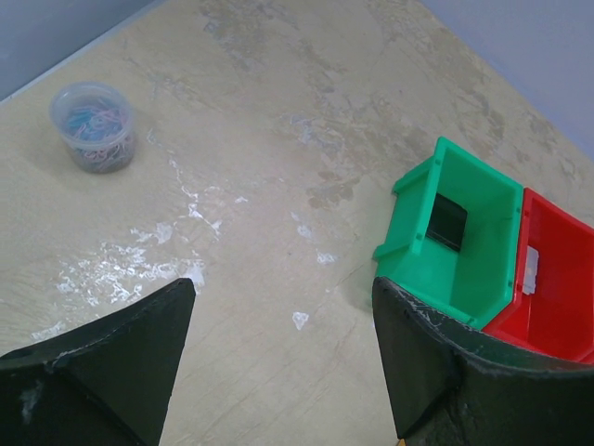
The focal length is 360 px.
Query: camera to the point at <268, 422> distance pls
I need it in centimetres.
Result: 31.9 centimetres
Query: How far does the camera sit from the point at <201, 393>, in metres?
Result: 0.308 metres
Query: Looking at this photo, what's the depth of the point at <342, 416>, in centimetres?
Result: 34.2 centimetres
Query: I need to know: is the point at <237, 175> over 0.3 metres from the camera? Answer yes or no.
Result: yes
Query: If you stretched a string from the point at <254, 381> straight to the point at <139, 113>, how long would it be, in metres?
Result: 0.283 metres
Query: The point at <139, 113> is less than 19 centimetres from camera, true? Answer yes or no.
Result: no
